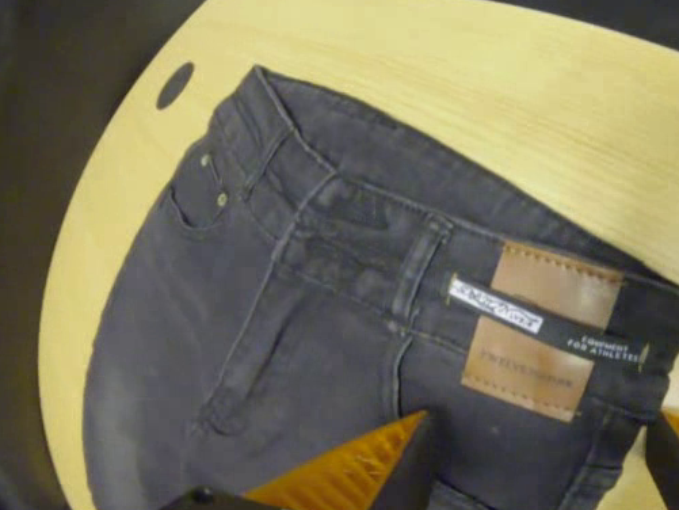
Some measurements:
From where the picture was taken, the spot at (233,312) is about 8.8 inches away.
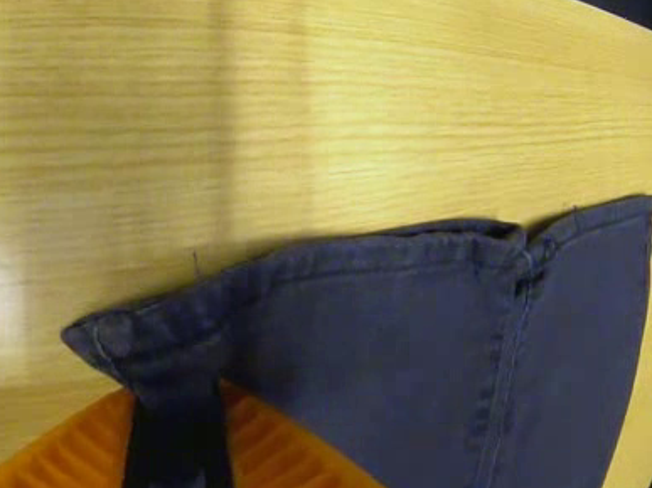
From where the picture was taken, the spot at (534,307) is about 9.9 inches away.
